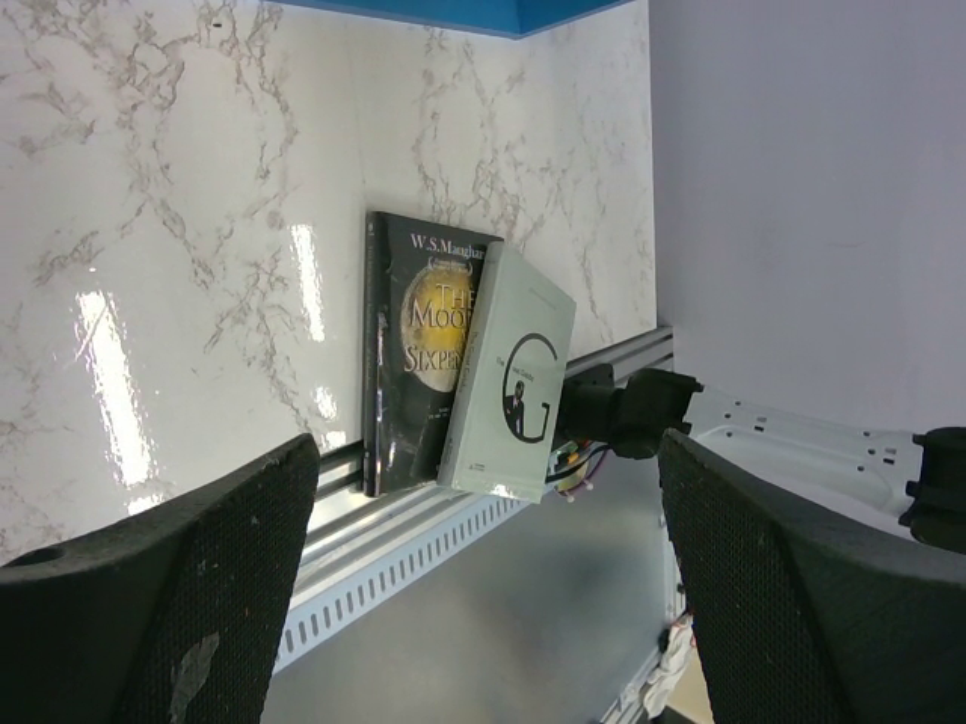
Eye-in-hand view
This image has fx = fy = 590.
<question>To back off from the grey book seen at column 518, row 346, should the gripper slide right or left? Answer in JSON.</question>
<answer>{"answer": "left"}</answer>
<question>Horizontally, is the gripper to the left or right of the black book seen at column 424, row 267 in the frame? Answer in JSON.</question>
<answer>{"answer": "right"}</answer>
